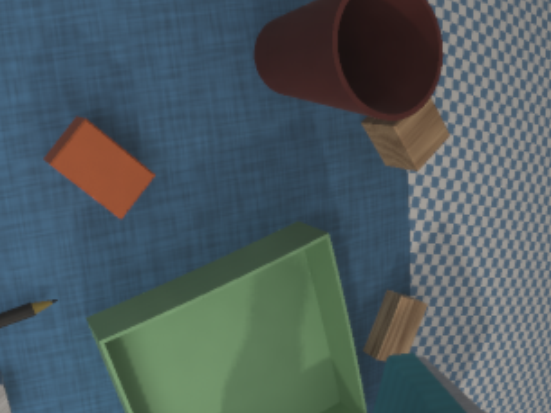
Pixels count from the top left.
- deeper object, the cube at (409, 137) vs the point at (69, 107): the cube at (409, 137)
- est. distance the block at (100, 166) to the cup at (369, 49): 16.9 centimeters
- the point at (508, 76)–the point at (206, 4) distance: 27.1 centimeters
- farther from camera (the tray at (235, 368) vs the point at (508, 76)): the point at (508, 76)
